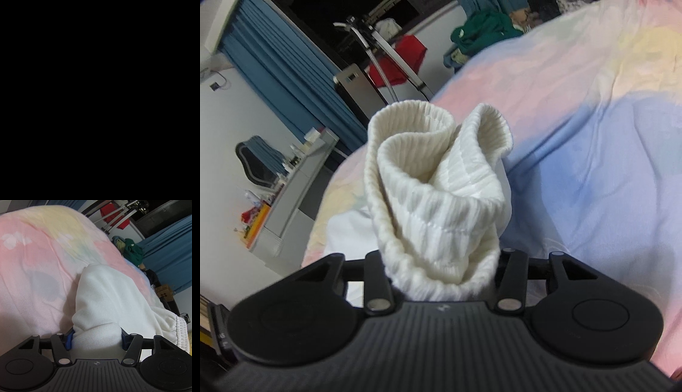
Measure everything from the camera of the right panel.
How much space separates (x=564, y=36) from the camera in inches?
17.07

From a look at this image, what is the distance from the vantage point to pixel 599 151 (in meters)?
0.23

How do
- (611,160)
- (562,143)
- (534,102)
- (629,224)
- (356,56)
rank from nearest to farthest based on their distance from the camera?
(629,224) < (611,160) < (562,143) < (534,102) < (356,56)

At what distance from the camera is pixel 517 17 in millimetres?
1181

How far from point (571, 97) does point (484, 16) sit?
4.240ft

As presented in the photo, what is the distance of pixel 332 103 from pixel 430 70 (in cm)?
95.1

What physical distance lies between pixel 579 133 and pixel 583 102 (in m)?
0.07

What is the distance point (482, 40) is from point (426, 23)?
2.113 ft

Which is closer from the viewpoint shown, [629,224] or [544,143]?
[629,224]

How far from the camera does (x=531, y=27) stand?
104.9cm

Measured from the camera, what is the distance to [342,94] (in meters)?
0.99

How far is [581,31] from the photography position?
1.329ft

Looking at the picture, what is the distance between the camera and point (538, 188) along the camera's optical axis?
263 millimetres

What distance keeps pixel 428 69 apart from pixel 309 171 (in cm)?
124.3

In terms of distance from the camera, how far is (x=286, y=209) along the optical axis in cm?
121.2

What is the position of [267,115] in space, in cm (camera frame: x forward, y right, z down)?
(164.2, -178.6, -73.7)

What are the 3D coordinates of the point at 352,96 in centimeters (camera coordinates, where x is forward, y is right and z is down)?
(102.4, -47.8, -47.4)

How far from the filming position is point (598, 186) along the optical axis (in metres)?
0.21

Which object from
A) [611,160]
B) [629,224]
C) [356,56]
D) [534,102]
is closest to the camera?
[629,224]

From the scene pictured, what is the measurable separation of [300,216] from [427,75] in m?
1.46

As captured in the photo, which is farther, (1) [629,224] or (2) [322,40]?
(2) [322,40]

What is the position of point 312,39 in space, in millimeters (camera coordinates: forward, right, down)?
(1471, -1231, -1383)

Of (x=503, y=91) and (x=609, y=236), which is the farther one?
(x=503, y=91)
